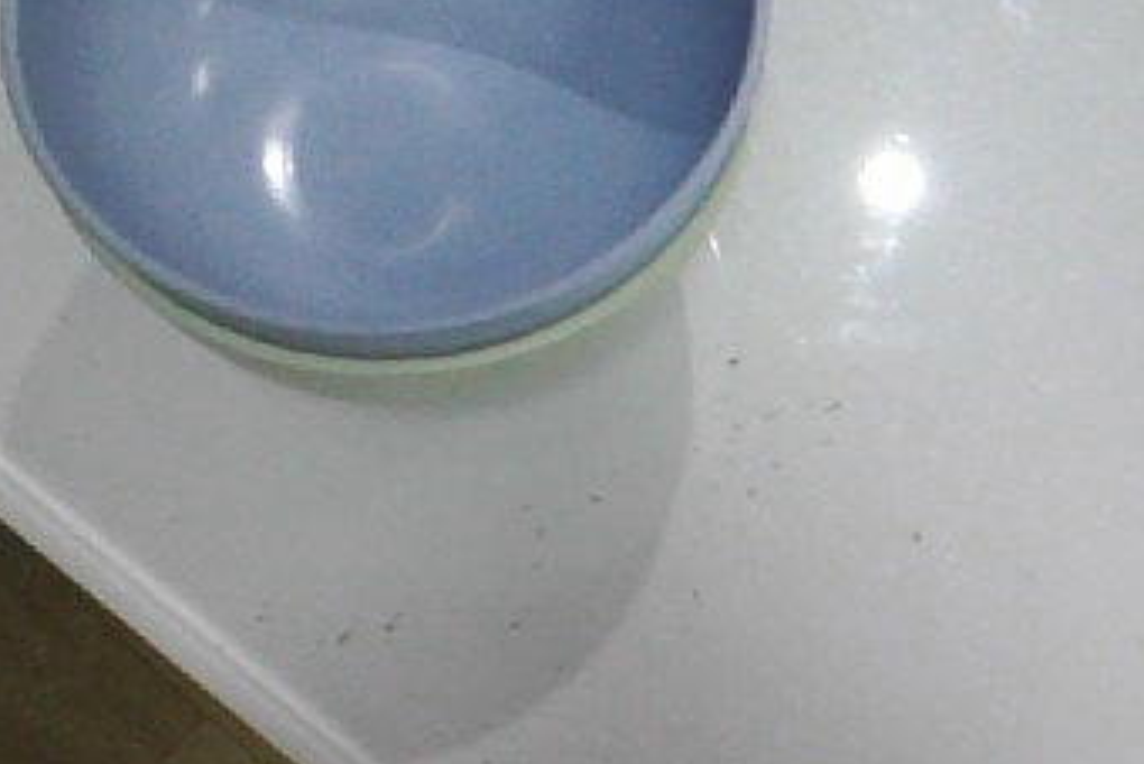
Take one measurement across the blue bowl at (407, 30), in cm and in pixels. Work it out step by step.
Real size ~ 13.2 cm
Edge pixels: (5, 30), (762, 30)
Size in the image = 762 - 5 = 757 px
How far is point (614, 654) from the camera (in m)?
0.322
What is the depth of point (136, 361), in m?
0.344
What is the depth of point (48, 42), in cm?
29.8
